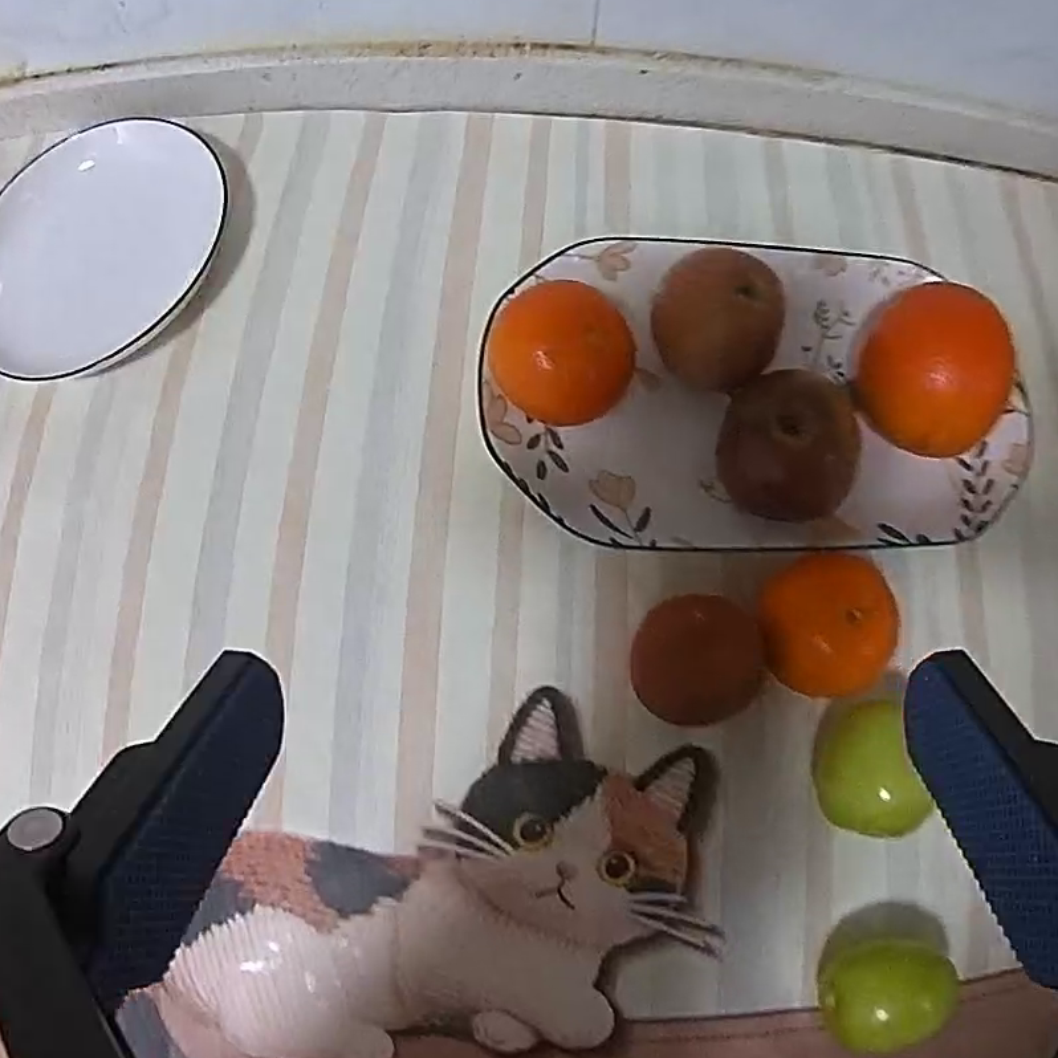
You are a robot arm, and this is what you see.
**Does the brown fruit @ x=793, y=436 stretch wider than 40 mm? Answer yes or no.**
Yes.

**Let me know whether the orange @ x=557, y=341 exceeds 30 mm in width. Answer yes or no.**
Yes.

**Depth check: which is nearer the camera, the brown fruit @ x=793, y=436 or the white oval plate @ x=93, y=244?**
The brown fruit.

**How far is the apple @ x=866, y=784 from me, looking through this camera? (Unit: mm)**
284 mm.

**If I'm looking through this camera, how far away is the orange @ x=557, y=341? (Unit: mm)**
332 mm.

